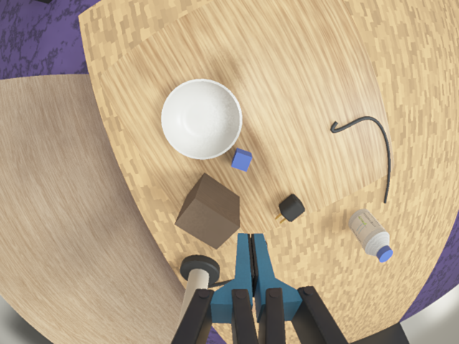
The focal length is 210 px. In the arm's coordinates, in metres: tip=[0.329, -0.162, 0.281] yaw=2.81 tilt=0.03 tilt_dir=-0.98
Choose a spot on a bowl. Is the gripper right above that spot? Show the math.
Bowl: at (201, 119)
Spot straight below the gripper: (242, 145)
Error right in the picture ≈ -0.061 m
Error up in the picture ≈ 0.040 m
Picture right, in the arm's axes = (cos(yaw), sin(yaw)) = (cos(2.81), sin(2.81)) = (-0.946, 0.326)
Picture up, in the arm's axes = (-sin(yaw), cos(yaw)) = (-0.326, -0.946)
Move = error right × picture right + error up × picture up = -0.061 × (-0.946, 0.326) + 0.040 × (-0.326, -0.946) = (0.045, -0.058) m
New position = tip + move = (0.329, -0.162) + (0.045, -0.058) = (0.374, -0.220) m
Length of the move = √(0.045² + (-0.058)²) = 0.073 m
Lined up (within 0.02 m)? 0.073 ≥ 0.02, so no
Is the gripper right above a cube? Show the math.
Cube: at (242, 159)
Spot straight below the gripper: (242, 145)
Error right in the picture ≈ 0.000 m
Error up in the picture ≈ -0.015 m
Picture right, in the arm's axes = (cos(yaw), sin(yaw)) = (cos(2.81), sin(2.81)) = (-0.946, 0.326)
Picture up, in the arm's axes = (-sin(yaw), cos(yaw)) = (-0.326, -0.946)
Move = error right × picture right + error up × picture up = 0.000 × (-0.946, 0.326) + (-0.015) × (-0.326, -0.946) = (0.005, 0.014) m
New position = tip + move = (0.329, -0.162) + (0.005, 0.014) = (0.334, -0.148) m
Length of the move = √(0.005² + 0.014²) = 0.015 m
Lined up (within 0.02 m)? 0.015 < 0.02, so yes
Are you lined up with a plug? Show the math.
Plug: at (290, 208)
Spot straight below the gripper: (242, 145)
Error right in the picture ≈ 0.082 m
Error up in the picture ≈ -0.092 m
Picture right, in the arm's axes = (cos(yaw), sin(yaw)) = (cos(2.81), sin(2.81)) = (-0.946, 0.326)
Picture up, in the arm's axes = (-sin(yaw), cos(yaw)) = (-0.326, -0.946)
Move = error right × picture right + error up × picture up = 0.082 × (-0.946, 0.326) + (-0.092) × (-0.326, -0.946) = (-0.048, 0.114) m
New position = tip + move = (0.329, -0.162) + (-0.048, 0.114) = (0.281, -0.048) m
Length of the move = √((-0.048)² + 0.114²) = 0.124 m
Lined up (within 0.02 m)? 0.124 ≥ 0.02, so no
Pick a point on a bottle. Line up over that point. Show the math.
Bottle: at (371, 234)
Spot straight below the gripper: (242, 145)
Error right in the picture ≈ 0.237 m
Error up in the picture ≈ -0.127 m
Picture right, in the arm's axes = (cos(yaw), sin(yaw)) = (cos(2.81), sin(2.81)) = (-0.946, 0.326)
Picture up, in the arm's axes = (-sin(yaw), cos(yaw)) = (-0.326, -0.946)
Move = error right × picture right + error up × picture up = 0.237 × (-0.946, 0.326) + (-0.127) × (-0.326, -0.946) = (-0.183, 0.197) m
New position = tip + move = (0.329, -0.162) + (-0.183, 0.197) = (0.146, 0.035) m
Length of the move = √((-0.183)² + 0.197²) = 0.269 m
Lined up to begin with (within 0.02 m)? 0.269 ≥ 0.02, so no
